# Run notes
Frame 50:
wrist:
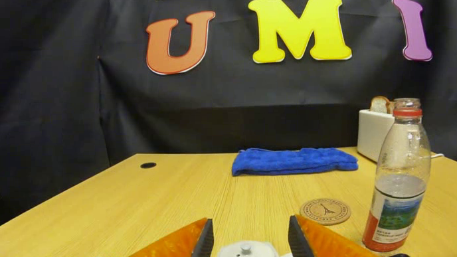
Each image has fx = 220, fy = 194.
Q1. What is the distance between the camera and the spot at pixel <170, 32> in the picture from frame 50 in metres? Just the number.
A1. 0.761

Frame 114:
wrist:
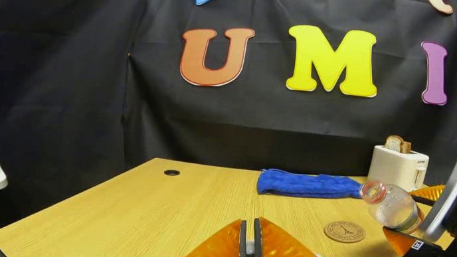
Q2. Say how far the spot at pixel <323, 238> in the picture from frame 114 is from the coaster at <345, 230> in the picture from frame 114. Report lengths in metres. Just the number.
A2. 0.056

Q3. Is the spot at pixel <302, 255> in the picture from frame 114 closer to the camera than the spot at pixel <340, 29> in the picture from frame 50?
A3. yes

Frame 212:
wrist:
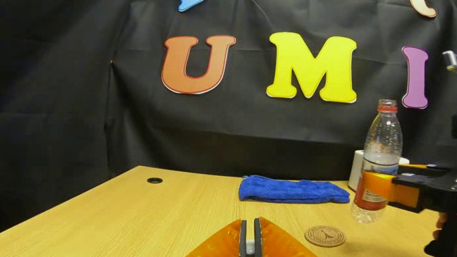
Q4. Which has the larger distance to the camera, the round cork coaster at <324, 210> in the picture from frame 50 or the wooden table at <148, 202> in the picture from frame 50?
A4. wooden table

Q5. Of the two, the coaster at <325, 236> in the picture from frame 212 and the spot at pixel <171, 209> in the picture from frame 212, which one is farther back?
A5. spot at pixel <171, 209> in the picture from frame 212

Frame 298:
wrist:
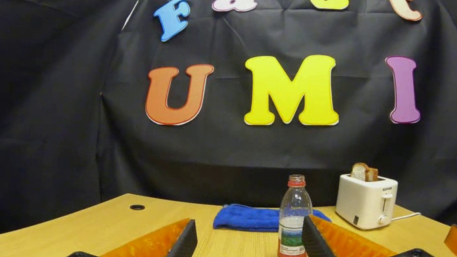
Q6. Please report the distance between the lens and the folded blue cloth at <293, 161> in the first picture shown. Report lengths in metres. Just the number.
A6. 0.515

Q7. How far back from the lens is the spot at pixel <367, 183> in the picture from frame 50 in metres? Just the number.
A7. 0.366

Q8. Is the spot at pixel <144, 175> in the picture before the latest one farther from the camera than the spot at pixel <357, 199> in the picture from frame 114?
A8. yes

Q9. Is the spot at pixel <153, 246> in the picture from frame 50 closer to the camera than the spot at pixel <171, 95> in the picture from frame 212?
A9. yes

